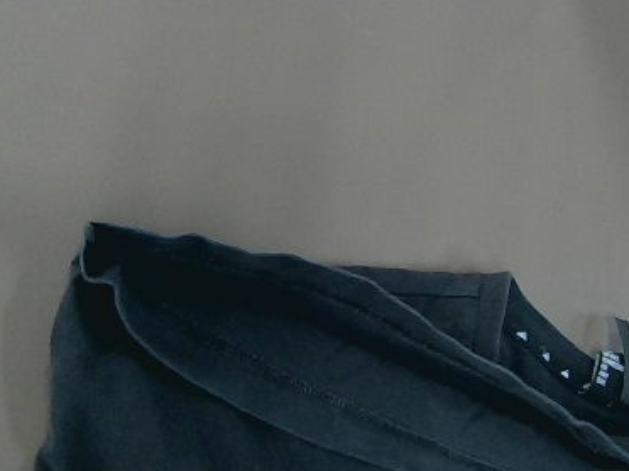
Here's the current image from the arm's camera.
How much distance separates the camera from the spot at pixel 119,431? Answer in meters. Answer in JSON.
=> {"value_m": 0.289}
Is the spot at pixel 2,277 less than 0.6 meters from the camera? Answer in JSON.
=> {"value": true}
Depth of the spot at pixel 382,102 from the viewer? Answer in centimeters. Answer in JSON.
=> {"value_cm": 39.9}
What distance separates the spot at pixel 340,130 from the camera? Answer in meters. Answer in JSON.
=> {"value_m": 0.379}
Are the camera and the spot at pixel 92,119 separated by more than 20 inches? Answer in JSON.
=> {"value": false}
